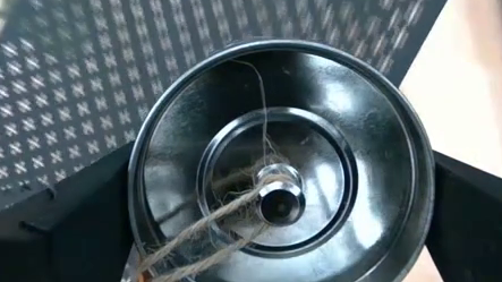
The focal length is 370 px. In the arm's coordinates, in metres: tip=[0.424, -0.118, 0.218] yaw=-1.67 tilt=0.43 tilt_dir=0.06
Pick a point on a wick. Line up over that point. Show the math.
Wick: at (234, 204)
Where the gripper would land: (278, 160)
Gap right in the image ~ -0.010 m
Gap up in the image ~ -0.008 m
Image right, in the arm's axes = (cos(yaw), sin(yaw)) = (cos(-1.67), sin(-1.67)) = (-0.099, -0.995)
Image up, in the arm's axes = (-sin(yaw), cos(yaw)) = (0.995, -0.099)
Move = gap right * image right + gap up * image up = -0.010 * (-0.099, -0.995) + (-0.008) * (0.995, -0.099) = (-0.007, 0.011) m
Target = tip + move = (0.424, -0.118) + (-0.007, 0.011) = (0.417, -0.107) m
Length of the move = sqrt((-0.007)**2 + 0.011**2) = 0.013 m
Lined up to begin with (within 0.02 m)? 0.013 < 0.02, so yes
